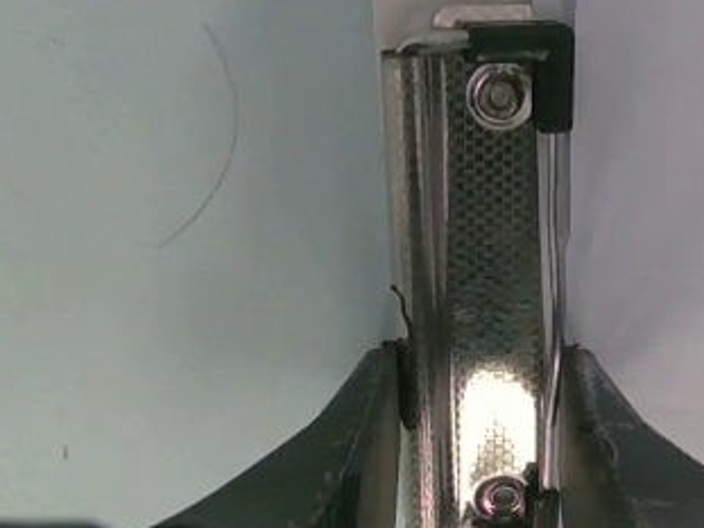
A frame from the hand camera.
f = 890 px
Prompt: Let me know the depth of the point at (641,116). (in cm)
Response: 13.1

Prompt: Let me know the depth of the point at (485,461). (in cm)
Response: 14.7

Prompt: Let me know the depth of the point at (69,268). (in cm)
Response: 15.2

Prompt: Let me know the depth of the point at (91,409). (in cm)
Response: 16.1

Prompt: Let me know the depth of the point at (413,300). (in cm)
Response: 14.0

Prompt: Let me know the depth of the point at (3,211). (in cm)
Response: 15.0

